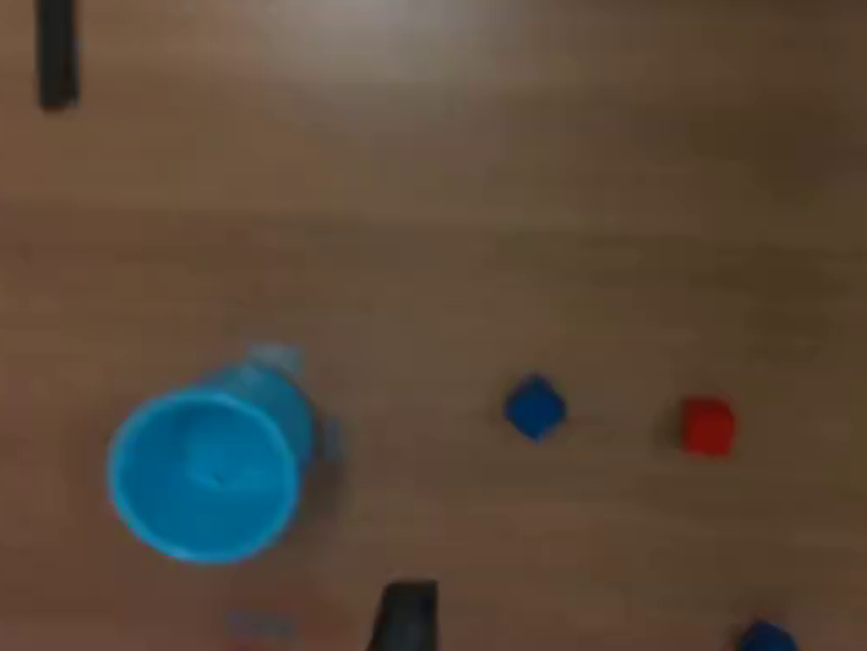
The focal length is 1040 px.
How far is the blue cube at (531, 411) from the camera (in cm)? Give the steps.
Actual span ≈ 3.1 cm
Endpoints: (516, 427), (554, 389)
Span in the image = √((554 - 516)² + (427 - 389)²) = 54 px
Depth = focal length · actual span / span in the image = 1040 · 3.1 / 54 = 59.7 cm
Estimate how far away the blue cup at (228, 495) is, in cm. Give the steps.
Actual span ≈ 9.8 cm
Endpoints: (182, 388), (254, 554)
Span in the image = √((254 - 182)² + (554 - 388)²) = 181 px
Depth = focal length · actual span / span in the image = 1040 · 9.8 / 181 = 56.3 cm
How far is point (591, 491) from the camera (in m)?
0.627
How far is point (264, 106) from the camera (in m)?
0.589
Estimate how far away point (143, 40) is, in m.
0.584
